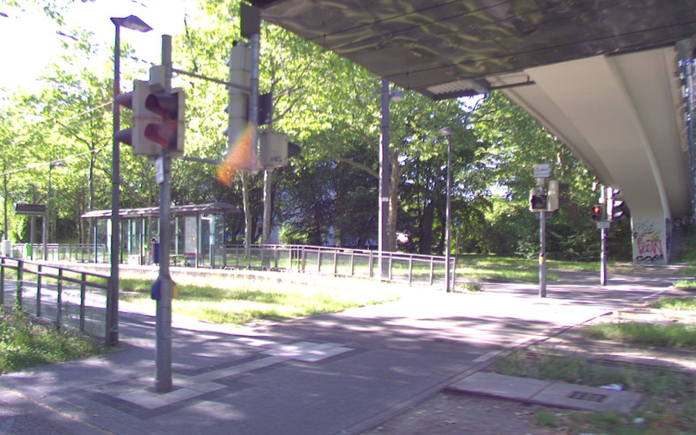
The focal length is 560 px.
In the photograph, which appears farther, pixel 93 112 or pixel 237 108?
pixel 93 112

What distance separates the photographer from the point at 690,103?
60.2 feet

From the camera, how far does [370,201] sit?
44.3m

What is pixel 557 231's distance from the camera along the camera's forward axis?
124ft

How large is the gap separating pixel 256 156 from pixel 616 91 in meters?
11.8

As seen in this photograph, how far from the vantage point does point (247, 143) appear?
6193 millimetres

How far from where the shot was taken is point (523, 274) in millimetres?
25767

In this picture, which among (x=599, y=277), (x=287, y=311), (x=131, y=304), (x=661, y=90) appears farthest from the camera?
(x=599, y=277)

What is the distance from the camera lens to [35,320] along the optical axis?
8.60 metres

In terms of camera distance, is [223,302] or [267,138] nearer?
[267,138]

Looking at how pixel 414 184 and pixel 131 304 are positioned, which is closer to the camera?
pixel 131 304

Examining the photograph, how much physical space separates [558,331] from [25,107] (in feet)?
93.4

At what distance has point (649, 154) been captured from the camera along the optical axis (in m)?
22.3

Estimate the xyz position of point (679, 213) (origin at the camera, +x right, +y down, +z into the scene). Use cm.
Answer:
(2264, -24, 4041)

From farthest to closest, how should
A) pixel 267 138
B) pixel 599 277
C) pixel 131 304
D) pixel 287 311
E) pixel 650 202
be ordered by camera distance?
pixel 650 202 → pixel 599 277 → pixel 131 304 → pixel 287 311 → pixel 267 138

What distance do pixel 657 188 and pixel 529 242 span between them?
11.4 m

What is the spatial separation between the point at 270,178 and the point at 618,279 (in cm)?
1501

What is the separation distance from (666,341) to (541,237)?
103 feet

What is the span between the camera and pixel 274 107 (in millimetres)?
6098

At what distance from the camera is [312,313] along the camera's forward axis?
10500 mm

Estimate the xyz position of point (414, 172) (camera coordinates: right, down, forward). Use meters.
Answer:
(4.86, -3.26, 42.05)

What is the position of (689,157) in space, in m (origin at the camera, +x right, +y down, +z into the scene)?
(14.62, -2.50, 25.35)

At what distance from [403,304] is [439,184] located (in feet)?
105
